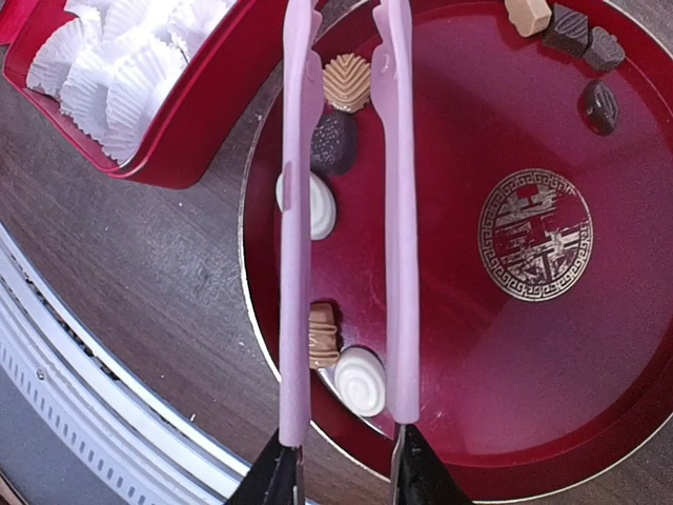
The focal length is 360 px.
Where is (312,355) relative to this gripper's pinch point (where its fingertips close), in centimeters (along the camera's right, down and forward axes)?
(-1.6, -0.3, 7.7)

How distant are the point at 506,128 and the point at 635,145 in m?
0.091

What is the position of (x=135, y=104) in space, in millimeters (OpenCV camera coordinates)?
(-123, -87, 176)

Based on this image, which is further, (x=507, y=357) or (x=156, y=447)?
(x=156, y=447)

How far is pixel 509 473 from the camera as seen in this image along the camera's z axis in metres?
0.170

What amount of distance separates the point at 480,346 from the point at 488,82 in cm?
14.3

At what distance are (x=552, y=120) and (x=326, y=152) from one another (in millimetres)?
127

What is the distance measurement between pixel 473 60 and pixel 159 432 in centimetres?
31.0

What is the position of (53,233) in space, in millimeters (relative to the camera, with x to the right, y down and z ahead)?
(-222, -13, 211)

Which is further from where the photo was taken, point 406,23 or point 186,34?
point 186,34

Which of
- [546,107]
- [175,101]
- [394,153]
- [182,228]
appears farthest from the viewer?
[182,228]

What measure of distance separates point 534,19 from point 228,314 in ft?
0.782

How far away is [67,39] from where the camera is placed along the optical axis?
0.589 feet

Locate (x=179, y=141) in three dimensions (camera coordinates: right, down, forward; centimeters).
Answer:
(-7.8, -5.2, 15.3)

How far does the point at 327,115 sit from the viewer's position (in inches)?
6.53

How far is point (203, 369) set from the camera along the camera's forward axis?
0.653 feet

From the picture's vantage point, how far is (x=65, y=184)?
0.682 ft

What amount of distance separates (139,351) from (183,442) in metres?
0.069

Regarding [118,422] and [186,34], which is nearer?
[186,34]

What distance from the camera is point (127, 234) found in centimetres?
20.2

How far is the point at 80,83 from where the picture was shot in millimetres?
180

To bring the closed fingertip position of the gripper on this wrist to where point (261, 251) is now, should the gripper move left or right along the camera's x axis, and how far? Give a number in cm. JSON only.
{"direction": "left", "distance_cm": 4.2}

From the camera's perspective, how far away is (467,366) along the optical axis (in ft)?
0.582

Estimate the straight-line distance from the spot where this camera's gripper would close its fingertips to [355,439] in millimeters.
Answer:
93

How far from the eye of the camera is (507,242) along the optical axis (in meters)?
0.171

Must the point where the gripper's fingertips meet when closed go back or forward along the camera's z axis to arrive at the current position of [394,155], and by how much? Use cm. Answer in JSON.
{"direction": "back", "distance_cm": 1.8}

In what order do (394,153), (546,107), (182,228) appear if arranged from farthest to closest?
(182,228), (546,107), (394,153)
